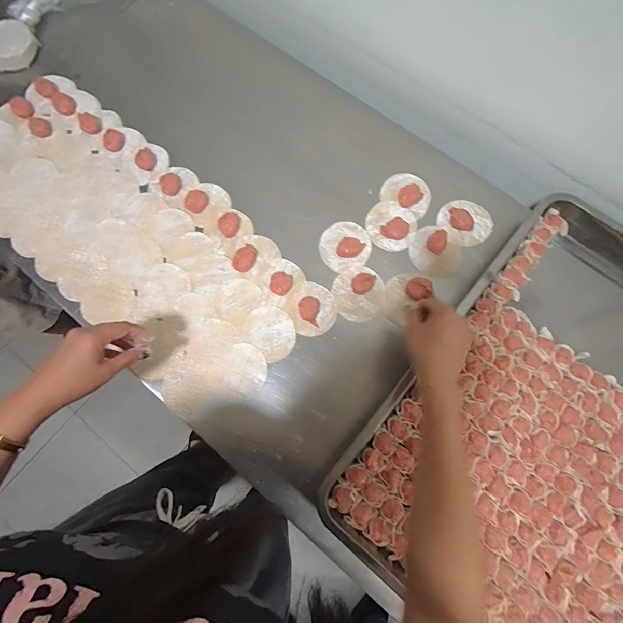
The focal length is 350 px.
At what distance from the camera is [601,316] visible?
694 mm

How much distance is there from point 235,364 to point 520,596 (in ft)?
1.528

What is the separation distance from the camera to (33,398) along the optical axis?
0.366m

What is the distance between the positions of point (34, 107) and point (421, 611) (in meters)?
0.931

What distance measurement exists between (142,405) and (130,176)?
855mm

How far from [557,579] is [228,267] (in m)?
0.606

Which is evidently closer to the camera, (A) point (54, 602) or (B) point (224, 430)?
(A) point (54, 602)

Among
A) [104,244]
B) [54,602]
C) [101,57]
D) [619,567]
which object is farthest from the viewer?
[101,57]

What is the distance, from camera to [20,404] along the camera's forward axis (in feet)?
1.188

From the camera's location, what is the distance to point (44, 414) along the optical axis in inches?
14.63

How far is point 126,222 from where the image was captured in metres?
0.598

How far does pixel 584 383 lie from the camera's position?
1.607 ft

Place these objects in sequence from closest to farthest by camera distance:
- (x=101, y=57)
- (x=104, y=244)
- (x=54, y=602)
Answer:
1. (x=54, y=602)
2. (x=104, y=244)
3. (x=101, y=57)

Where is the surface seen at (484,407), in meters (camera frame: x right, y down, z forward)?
(0.237, 0.131, 0.486)

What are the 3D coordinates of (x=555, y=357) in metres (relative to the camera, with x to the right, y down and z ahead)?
(0.346, 0.066, 0.502)

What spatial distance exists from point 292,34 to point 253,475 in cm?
92.9

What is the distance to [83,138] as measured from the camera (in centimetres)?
62.8

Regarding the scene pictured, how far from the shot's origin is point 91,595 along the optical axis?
0.193 meters

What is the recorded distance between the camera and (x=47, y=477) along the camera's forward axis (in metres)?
1.218

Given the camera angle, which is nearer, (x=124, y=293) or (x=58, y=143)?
(x=124, y=293)

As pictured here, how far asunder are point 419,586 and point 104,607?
257 mm

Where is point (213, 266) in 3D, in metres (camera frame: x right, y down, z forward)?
(-0.158, -0.073, 0.572)
